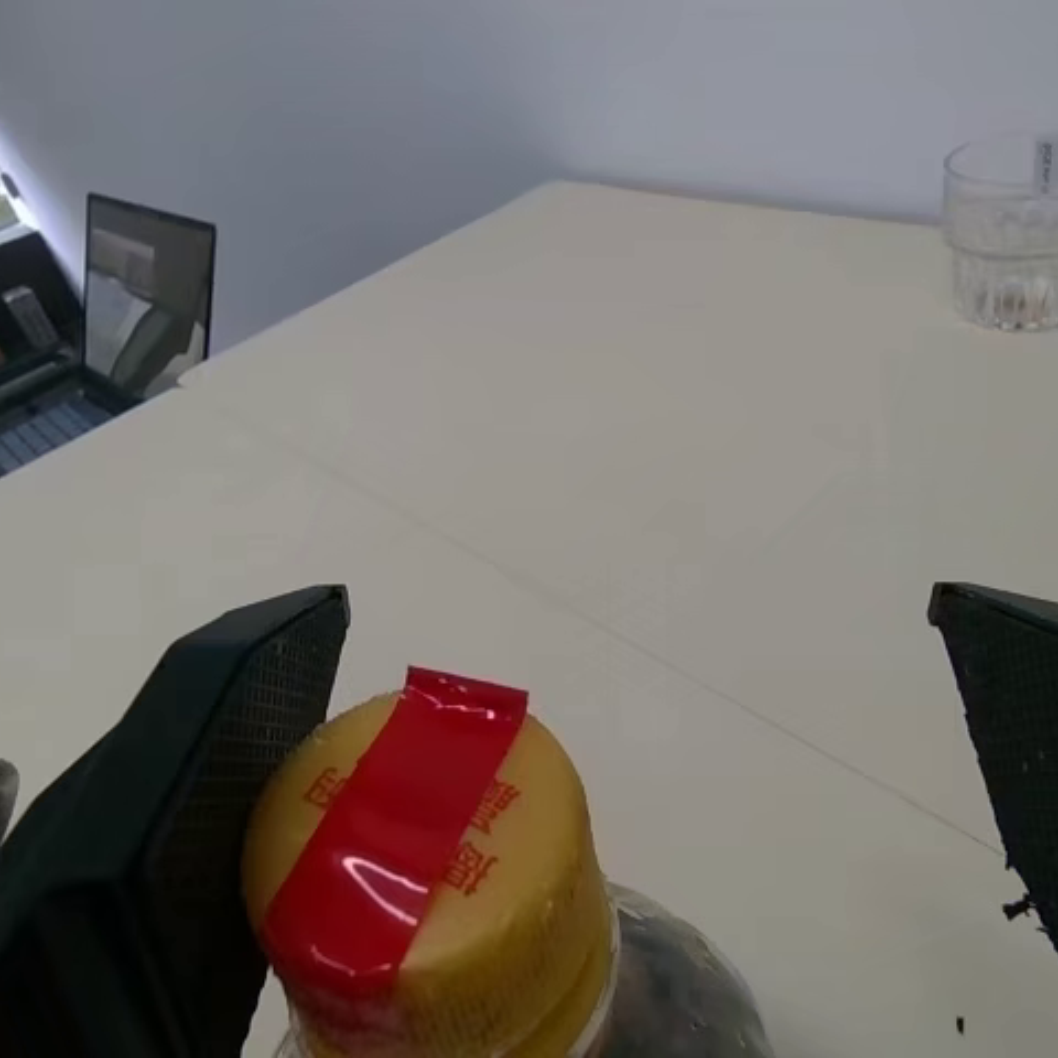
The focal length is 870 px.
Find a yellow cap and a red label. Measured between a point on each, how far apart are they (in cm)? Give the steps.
Yellow cap: at (508, 964), depth ≈ 6.3 cm
Red label: at (347, 913), depth ≈ 6.2 cm
Difference across the image ≈ 1.2 cm
Depth difference = 6.3 - 6.2 = 0.1 cm
Straight-line distance = sqrt(difference across the image^2 + depth difference^2) = sqrt(1.2^2 + 0.1^2) = 1.2 cm
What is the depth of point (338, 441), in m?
0.495
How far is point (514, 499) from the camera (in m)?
0.417
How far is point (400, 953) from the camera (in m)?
0.060
